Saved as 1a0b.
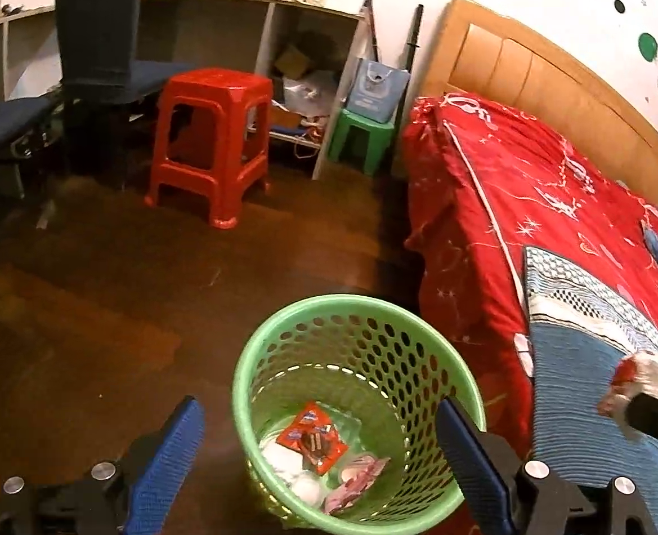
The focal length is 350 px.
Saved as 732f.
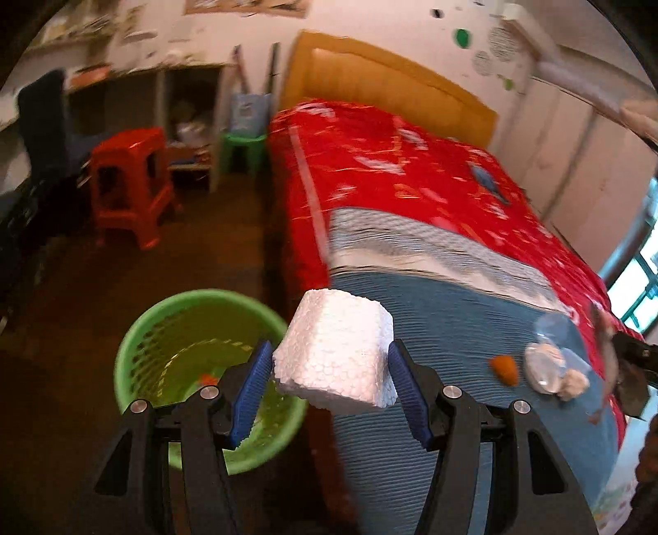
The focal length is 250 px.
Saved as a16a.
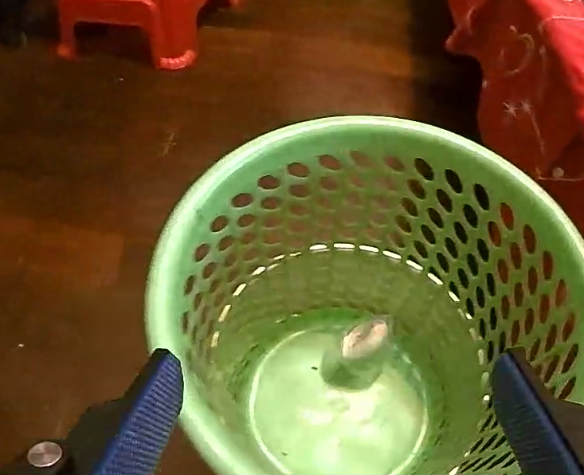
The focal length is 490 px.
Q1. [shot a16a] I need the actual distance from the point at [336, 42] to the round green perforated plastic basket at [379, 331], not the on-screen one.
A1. 862 millimetres

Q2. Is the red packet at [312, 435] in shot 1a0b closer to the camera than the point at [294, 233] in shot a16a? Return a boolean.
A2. False

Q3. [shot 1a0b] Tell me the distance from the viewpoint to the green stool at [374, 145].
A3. 1608 millimetres

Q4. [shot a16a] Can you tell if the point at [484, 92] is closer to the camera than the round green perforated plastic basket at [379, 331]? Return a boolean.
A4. False

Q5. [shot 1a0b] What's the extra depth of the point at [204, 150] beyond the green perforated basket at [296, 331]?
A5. 698 millimetres

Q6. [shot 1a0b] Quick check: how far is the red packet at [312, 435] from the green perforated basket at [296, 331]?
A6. 185 millimetres

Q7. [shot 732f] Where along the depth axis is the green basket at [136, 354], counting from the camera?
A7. 279 millimetres

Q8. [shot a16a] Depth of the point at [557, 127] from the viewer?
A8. 382 millimetres

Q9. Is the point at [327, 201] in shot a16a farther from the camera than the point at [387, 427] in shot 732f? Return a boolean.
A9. True

